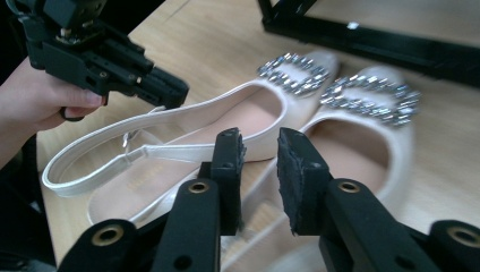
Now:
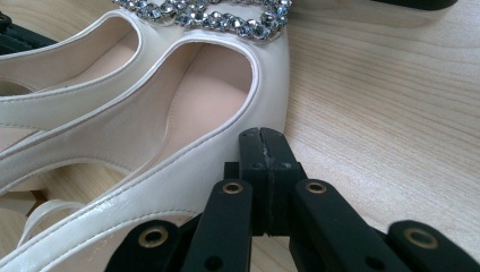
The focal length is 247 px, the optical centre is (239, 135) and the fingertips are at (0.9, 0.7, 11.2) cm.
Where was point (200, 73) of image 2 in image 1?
[326, 136]
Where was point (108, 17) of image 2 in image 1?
[250, 84]
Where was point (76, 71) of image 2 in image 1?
[215, 118]
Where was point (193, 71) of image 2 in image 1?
[319, 134]
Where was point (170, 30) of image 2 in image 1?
[305, 101]
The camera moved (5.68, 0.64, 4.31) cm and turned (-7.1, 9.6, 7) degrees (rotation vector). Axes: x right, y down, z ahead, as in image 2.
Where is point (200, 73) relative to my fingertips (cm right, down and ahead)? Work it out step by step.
In image 1: (326, 136)
Lens distortion: small
Corrected for the turn = (326, 136) rotated by (7.1, -9.6, -7) degrees = (280, 98)
Shift in x = 280 - 200 = 80 px
Pixels from centre = 280 - 239 = 41 px
Depth = (focal length · move right - pixels from centre · move ahead) / shift = (247 · 5.68 - 41 · 4.31) / 80 = (1402.96 - 176.71) / 80 = 1226.25 / 80 = 15.3 cm
Right of the camera = (x - centre x) · depth / focal length = (200 - 239) · 15.3 / 247 = -2.4 cm
Down from the camera = (y - centre y) · depth / focal length = (73 - 135) · 15.3 / 247 = -3.8 cm
Offset = (right, down, depth) - fingertips = (-2.4, -3.8, 15.3) - (0.9, 0.7, 11.2) = (-3.3, -4.5, 4.1) cm
Between the fingers? no
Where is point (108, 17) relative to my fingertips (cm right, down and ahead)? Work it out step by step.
In image 1: (250, 84)
Lens distortion: small
Corrected for the turn = (250, 84) rotated by (7.1, -9.6, -7) degrees = (200, 52)
Shift in x = 200 - 108 = 92 px
Pixels from centre = 200 - 239 = -39 px
Depth = (focal length · move right - pixels from centre · move ahead) / shift = (247 · 5.68 - (-39) · 4.31) / 92 = (1402.96 - (-168.09)) / 92 = 1571.05 / 92 = 17.1 cm
Right of the camera ≈ -9.2 cm
Down from the camera ≈ -8.3 cm
Offset = (right, down, depth) - fingertips = (-9.2, -8.3, 17.1) - (0.9, 0.7, 11.2) = (-10.1, -9.0, 5.9) cm
Between the fingers? no
